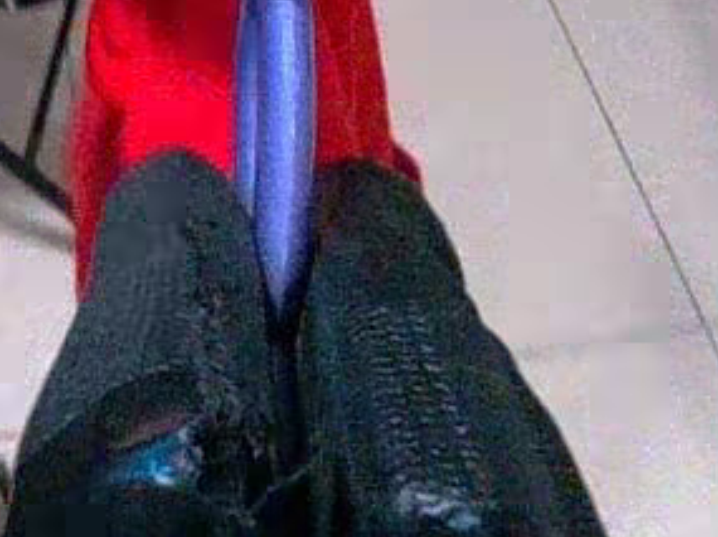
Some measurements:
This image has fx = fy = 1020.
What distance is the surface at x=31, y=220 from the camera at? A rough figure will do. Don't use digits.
one hundred one centimetres
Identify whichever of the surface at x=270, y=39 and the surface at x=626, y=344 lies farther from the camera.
the surface at x=626, y=344
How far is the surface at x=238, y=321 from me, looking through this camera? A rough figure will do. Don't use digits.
seven centimetres
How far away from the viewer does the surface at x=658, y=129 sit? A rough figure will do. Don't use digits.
one hundred nine centimetres
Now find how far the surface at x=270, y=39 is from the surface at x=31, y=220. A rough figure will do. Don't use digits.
ninety-nine centimetres
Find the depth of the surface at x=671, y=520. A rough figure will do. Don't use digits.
ninety-two centimetres
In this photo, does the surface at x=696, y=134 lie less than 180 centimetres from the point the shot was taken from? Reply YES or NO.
YES
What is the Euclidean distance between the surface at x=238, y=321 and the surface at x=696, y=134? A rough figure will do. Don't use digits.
one hundred nine centimetres
